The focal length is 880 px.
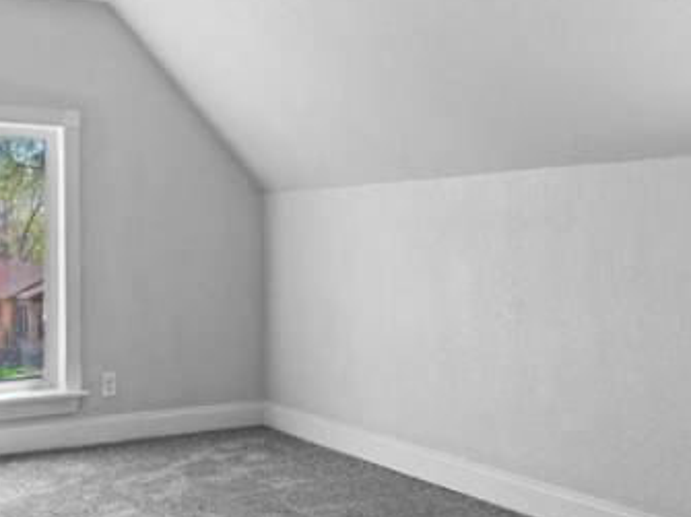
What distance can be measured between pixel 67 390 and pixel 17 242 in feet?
2.74

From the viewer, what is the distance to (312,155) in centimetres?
474

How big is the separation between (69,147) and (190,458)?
1.75 meters

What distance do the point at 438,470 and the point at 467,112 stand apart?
5.42 feet

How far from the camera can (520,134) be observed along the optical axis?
3.77 m

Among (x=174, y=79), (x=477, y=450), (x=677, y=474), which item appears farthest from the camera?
(x=174, y=79)

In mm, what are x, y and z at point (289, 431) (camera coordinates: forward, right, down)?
(5136, -341, 984)

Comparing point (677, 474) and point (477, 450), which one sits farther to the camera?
point (477, 450)

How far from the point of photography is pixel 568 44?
10.6ft

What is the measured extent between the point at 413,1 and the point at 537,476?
2.00 metres

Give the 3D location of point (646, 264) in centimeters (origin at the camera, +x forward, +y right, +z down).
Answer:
(354, 107, 1)

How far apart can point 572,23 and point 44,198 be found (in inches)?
111

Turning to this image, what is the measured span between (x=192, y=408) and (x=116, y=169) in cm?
143

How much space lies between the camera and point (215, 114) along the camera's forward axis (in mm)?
4955

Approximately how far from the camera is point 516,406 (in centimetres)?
400

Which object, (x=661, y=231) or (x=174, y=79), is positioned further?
(x=174, y=79)

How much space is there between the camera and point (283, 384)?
523cm

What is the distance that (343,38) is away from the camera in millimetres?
3844

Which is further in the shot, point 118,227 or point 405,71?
point 118,227

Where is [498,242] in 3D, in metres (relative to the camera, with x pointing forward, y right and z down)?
(4.10, 0.64, -0.08)

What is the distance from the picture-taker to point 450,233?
14.1 feet

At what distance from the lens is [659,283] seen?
3494 millimetres

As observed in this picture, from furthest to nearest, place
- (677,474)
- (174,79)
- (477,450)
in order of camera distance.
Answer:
(174,79) → (477,450) → (677,474)
